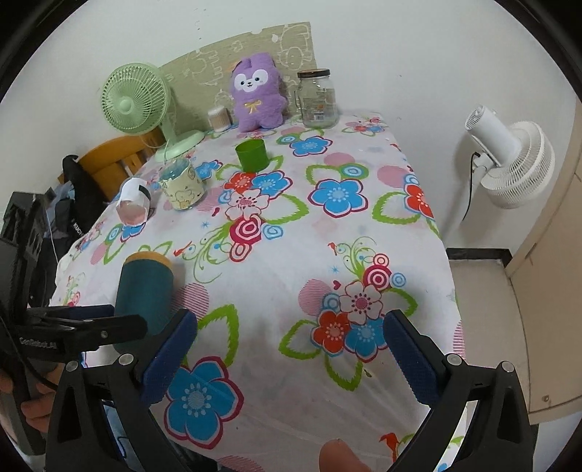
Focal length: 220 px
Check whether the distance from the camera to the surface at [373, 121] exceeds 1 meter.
no
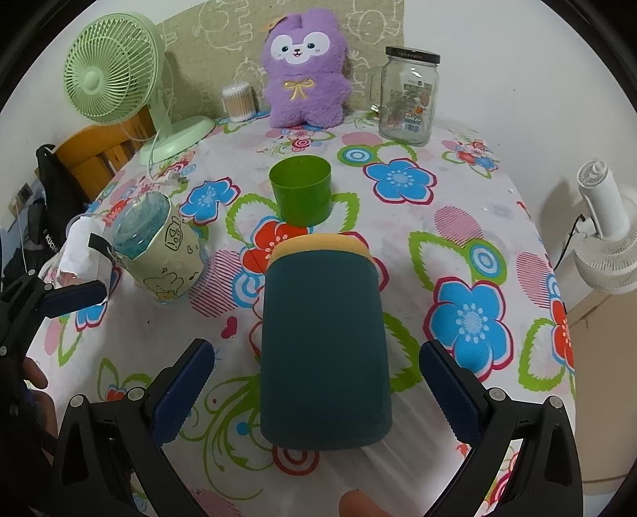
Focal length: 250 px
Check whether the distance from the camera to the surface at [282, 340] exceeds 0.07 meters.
yes
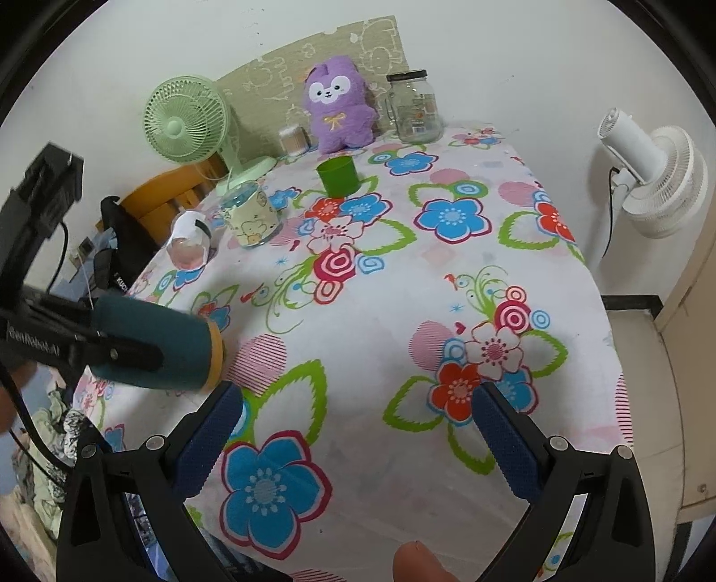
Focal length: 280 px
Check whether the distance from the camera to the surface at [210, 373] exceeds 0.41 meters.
no
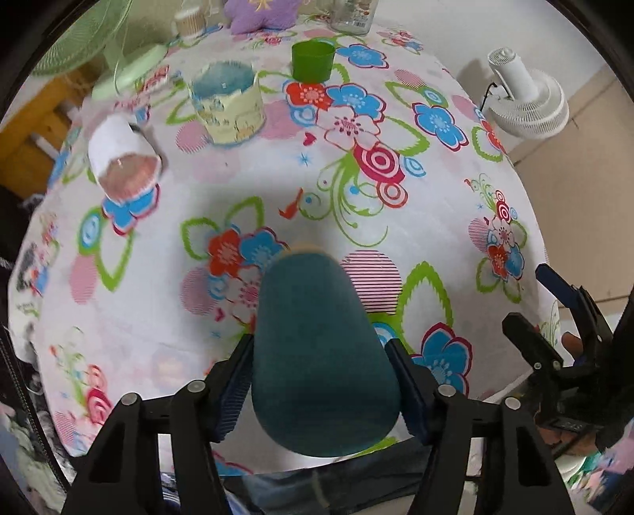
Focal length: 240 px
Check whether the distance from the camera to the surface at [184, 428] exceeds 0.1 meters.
no
